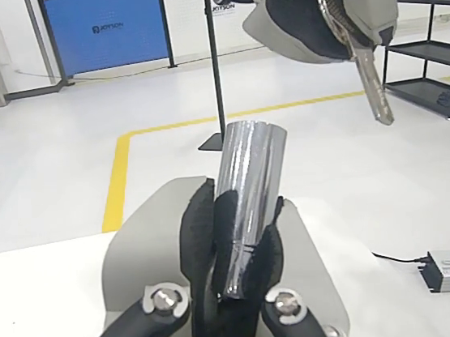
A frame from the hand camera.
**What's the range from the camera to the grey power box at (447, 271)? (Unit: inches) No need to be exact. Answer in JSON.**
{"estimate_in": 49}

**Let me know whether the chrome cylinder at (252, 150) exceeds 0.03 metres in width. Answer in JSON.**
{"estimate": false}

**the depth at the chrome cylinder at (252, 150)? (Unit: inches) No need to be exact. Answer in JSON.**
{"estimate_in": 4}

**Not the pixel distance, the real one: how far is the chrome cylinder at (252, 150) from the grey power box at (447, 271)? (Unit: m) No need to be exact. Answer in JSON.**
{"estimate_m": 1.38}

